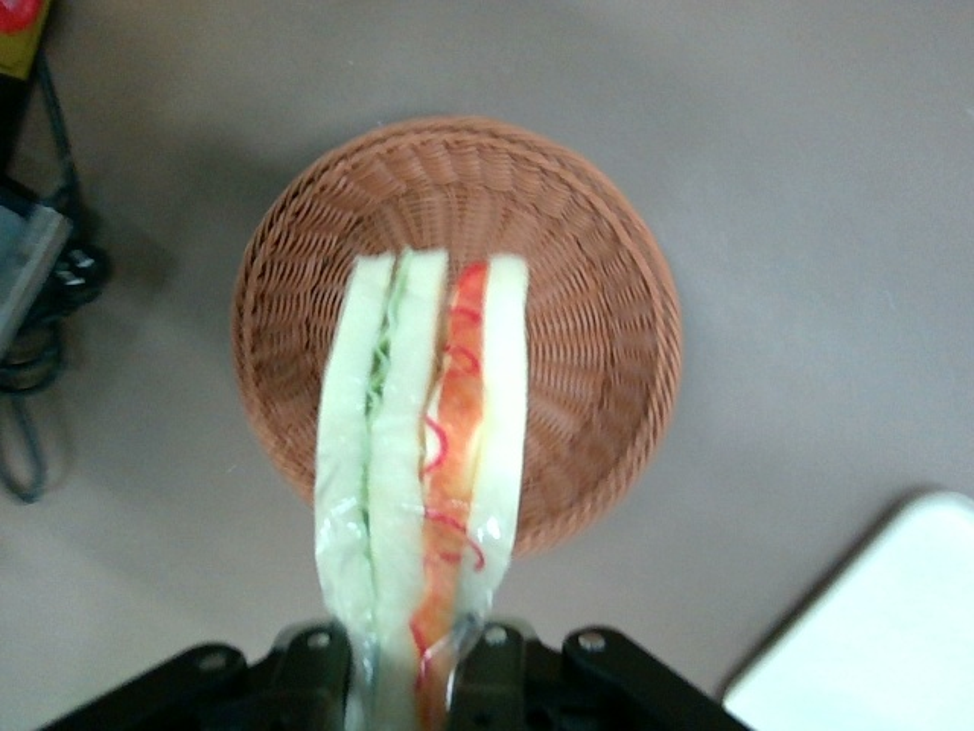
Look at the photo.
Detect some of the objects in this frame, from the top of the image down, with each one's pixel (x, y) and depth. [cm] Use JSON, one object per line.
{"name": "brown wicker basket", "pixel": [603, 312], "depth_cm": 40.9}
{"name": "white tray", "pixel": [889, 644], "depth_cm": 46.8}

